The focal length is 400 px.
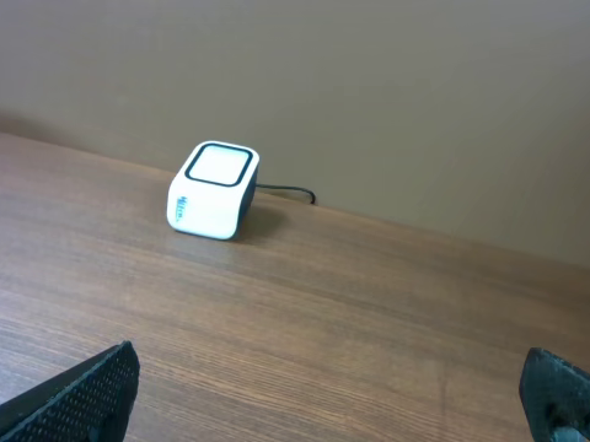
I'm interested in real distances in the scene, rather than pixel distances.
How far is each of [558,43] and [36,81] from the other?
2.583ft

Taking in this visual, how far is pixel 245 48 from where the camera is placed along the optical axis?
0.576 metres

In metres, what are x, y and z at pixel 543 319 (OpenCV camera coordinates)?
(0.289, 0.115, 0.437)

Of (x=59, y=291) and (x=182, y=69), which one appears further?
(x=182, y=69)

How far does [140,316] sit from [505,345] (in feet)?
1.168

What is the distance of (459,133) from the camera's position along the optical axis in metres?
0.543

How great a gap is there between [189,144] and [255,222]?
0.201 meters

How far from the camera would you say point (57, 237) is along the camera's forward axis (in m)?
0.467

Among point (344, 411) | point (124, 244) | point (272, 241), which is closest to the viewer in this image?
point (344, 411)

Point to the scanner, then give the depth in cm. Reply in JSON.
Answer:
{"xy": [213, 190], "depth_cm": 49.1}

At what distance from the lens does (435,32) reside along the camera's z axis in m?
0.500

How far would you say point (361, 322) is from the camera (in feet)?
1.298

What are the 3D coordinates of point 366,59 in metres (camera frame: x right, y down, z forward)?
(0.099, -0.221, 0.537)

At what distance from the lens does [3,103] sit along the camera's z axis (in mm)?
727

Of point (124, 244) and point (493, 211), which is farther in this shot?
point (493, 211)

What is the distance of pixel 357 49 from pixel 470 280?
1.125 feet

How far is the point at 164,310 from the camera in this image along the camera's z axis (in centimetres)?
38.0

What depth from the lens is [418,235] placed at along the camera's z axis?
59.5 centimetres
